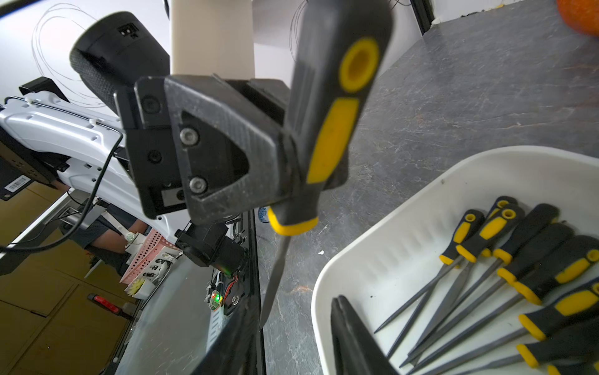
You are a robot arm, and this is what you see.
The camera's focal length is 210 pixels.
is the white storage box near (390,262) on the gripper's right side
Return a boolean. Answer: true
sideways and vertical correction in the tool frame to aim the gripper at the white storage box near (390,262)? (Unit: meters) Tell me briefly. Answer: It's 0.113 m right and 0.097 m down.
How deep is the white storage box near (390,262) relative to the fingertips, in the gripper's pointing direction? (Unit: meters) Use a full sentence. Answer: Counting only the direction the gripper points, the white storage box near (390,262) is ahead of the jaw tips by 0.122 m.
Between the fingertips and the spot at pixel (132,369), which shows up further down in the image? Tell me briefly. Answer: In the image, the spot at pixel (132,369) appears further down.
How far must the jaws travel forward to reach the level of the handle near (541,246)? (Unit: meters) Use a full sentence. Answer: Only counting the approach direction, the handle near (541,246) is forward of the fingertip plane by 0.071 m.
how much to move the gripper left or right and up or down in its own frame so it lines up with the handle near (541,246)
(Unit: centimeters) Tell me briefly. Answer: It's 20.2 cm right and 2.9 cm down.
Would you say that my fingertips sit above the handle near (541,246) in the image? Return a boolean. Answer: False.
